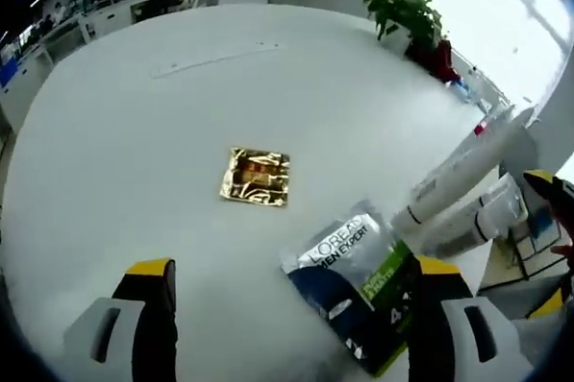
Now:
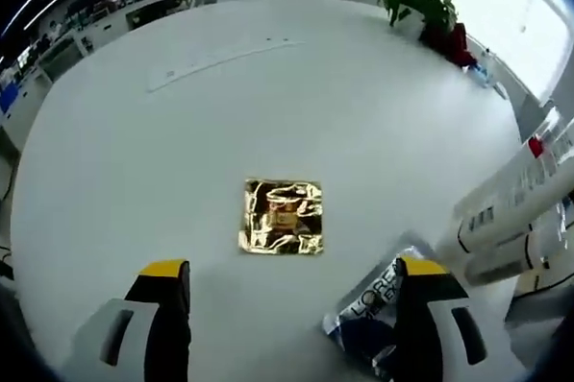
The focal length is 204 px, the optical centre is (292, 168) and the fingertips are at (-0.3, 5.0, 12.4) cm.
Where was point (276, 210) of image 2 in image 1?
[252, 169]
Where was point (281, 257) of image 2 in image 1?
[253, 205]
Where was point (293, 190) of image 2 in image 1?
[268, 157]
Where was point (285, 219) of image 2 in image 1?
[259, 177]
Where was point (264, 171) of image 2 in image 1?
[247, 143]
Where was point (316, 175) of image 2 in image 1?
[289, 150]
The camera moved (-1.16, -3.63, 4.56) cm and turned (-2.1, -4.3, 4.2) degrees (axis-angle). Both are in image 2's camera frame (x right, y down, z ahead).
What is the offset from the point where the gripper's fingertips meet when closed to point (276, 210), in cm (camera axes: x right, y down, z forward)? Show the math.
In image 1: (252, 169)
Lens distortion: small
With the camera's turn undone = (252, 169) rotated by (2.1, 4.3, -4.2) degrees = (268, 164)
Parallax in y = 164 - 210 = -46 px
Pixels from centre = 164 - 168 = -4 px
Depth = (focal length · move down - pixels from centre · move ahead) / parallax = (204 · (-3.63) - (-4) · 4.56) / (-46) = (-740.52 - (-18.24)) / (-46) = -722.28 / (-46) = 15.7 cm
Right of the camera = (x - centre x) · depth / focal length = (276 - 292) · 15.7 / 204 = -1.2 cm
Down from the camera = (y - centre y) · depth / focal length = (210 - 168) · 15.7 / 204 = 3.2 cm
From the fingertips = (right, down, depth) - fingertips = (-1.2, 3.2, 15.7) - (-0.3, 5.0, 12.4) = (-0.9, -1.8, 3.3) cm
Between the fingers? no
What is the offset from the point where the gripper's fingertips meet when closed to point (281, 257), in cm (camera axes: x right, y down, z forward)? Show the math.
In image 1: (253, 205)
Lens distortion: too large to triangulate
Depth ≈ 14.0 cm
Right of the camera ≈ -0.9 cm
Down from the camera ≈ 6.6 cm
From the fingertips = (right, down, depth) - fingertips = (-0.9, 6.6, 14.0) - (-0.3, 5.0, 12.4) = (-0.6, 1.6, 1.6) cm
Between the fingers? no
